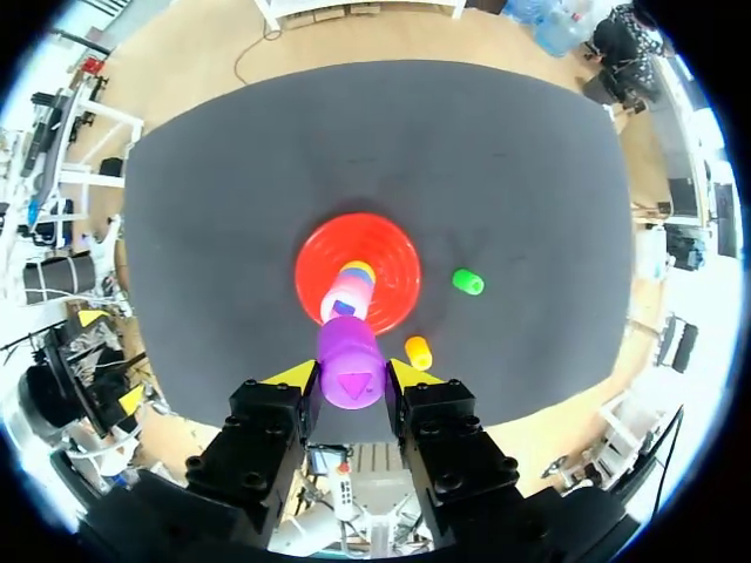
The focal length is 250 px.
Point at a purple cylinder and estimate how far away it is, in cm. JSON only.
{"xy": [353, 364], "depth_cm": 10.3}
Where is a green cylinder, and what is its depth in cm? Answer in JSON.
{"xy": [465, 280], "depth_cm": 30.6}
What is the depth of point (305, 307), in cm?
34.0
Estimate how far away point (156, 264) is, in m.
0.362
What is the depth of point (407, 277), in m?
0.323
